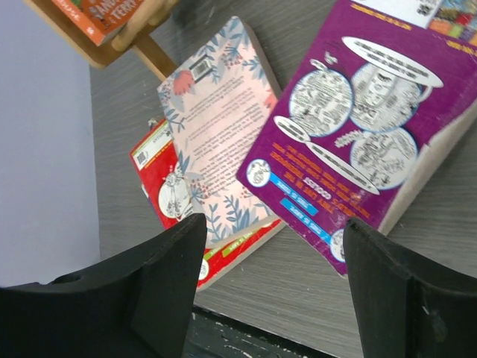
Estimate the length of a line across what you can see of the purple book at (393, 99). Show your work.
Actual size ≈ 12.6 cm
Endpoints: (313, 41), (455, 143)
Apparent size = √((455 − 313)² + (143 − 41)²) = 175 px
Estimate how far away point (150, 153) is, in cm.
38.9
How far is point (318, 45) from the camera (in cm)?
24.4
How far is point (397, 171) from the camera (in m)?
0.210
